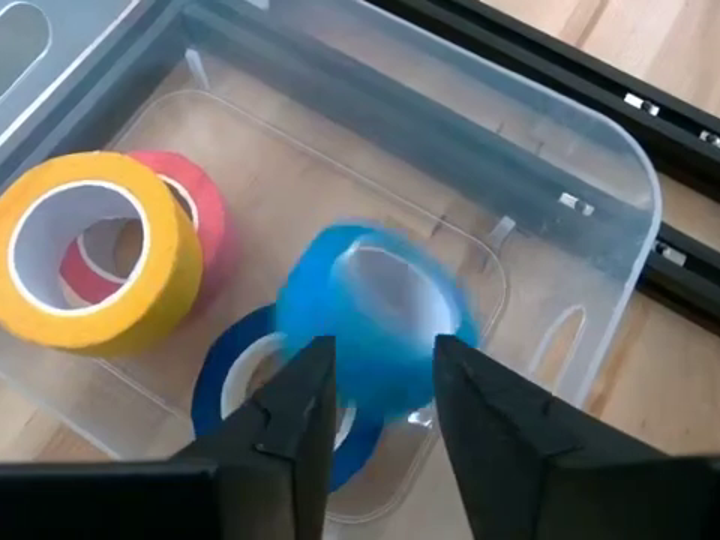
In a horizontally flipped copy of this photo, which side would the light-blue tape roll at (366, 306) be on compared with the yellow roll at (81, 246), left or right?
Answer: left
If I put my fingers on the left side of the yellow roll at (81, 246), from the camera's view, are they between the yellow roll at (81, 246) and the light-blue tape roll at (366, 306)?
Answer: no
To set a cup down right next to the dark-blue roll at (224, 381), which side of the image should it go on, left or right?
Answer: left
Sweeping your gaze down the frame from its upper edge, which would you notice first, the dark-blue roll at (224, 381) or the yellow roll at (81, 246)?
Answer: the yellow roll
